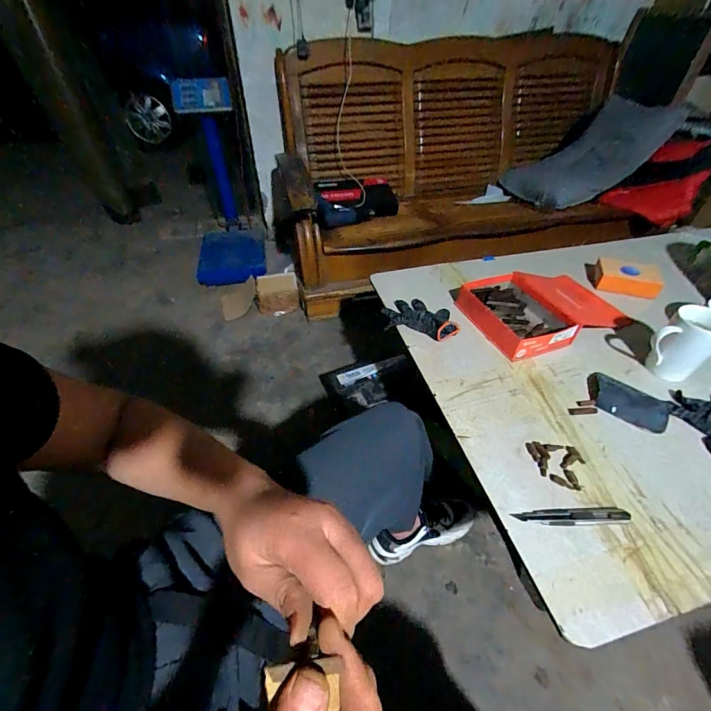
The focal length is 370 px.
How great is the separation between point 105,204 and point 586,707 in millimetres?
2851

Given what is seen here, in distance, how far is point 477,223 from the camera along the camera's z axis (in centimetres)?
147.8

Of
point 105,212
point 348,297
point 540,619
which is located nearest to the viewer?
point 540,619

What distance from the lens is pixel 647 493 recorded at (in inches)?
21.14

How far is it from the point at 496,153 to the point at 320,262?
1.041 metres

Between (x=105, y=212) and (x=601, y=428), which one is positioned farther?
(x=105, y=212)

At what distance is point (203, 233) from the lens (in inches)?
75.75

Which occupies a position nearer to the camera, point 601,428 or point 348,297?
point 601,428

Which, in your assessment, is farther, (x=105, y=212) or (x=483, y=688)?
(x=105, y=212)

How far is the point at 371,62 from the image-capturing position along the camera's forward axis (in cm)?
141.8

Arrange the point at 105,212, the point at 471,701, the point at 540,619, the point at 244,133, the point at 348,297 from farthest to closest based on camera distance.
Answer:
the point at 105,212 > the point at 244,133 > the point at 348,297 > the point at 540,619 > the point at 471,701

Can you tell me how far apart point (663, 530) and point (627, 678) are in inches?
17.64

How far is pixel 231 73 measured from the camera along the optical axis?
1585 mm

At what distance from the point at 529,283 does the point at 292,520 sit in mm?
792

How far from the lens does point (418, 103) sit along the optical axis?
62.65 inches

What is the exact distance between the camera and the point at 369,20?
149.1 cm

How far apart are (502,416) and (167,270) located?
5.672 feet

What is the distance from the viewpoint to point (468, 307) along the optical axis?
0.823 m

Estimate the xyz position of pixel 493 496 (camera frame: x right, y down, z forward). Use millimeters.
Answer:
(198, 204, 534)

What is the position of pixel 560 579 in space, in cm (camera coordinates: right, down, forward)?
(25.2, 27.5, 45.6)

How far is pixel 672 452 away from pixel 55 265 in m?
2.369

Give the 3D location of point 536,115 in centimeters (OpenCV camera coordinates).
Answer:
(84.3, -111.9, 173.2)

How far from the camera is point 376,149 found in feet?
5.164
